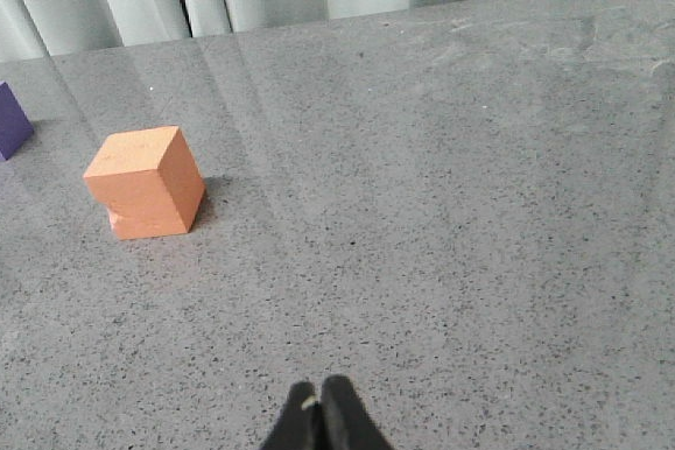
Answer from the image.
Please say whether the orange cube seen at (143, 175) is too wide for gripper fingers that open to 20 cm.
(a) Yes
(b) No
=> (b)
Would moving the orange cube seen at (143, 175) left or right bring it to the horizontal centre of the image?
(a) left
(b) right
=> (b)
